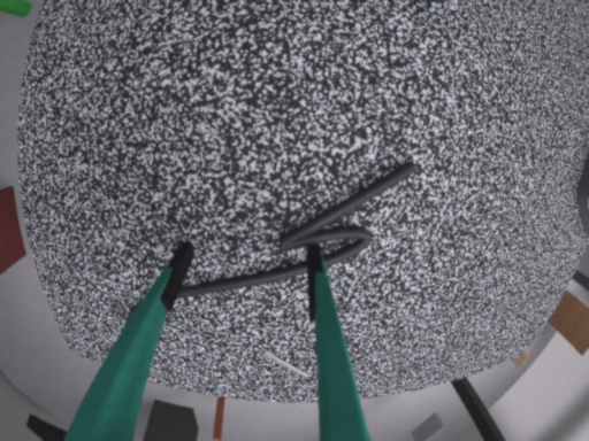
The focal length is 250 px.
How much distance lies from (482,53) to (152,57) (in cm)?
18.3

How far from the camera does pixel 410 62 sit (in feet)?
0.316

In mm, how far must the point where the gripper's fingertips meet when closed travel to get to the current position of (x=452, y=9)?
182

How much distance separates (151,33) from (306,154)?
0.328 feet

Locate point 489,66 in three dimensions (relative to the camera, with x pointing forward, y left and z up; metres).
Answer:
(0.096, -0.120, 0.095)

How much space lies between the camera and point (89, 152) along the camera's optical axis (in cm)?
9.7

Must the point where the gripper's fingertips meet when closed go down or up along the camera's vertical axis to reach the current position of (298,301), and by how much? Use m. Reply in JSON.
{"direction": "down", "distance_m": 0.033}

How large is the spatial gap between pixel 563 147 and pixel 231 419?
7.272 feet

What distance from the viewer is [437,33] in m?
0.090

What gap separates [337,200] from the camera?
120 millimetres

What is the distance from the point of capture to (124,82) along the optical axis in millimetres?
87

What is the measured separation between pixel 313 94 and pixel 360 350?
0.568ft

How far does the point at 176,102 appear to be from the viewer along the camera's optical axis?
0.095 m

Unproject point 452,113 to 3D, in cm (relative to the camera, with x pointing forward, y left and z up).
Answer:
(10.7, -8.7, 5.9)

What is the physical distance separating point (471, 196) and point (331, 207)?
3.66 inches

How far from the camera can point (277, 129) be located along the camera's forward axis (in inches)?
4.13

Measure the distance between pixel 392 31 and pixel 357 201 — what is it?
0.090 metres

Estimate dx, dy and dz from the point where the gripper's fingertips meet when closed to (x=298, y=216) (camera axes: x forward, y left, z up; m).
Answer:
(0.001, -0.025, 0.017)

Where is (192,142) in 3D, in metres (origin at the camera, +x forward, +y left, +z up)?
(0.103, 0.047, 0.036)

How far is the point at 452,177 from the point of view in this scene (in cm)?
12.1

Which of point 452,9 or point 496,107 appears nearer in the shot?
point 452,9

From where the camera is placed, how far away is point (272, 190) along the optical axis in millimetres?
115
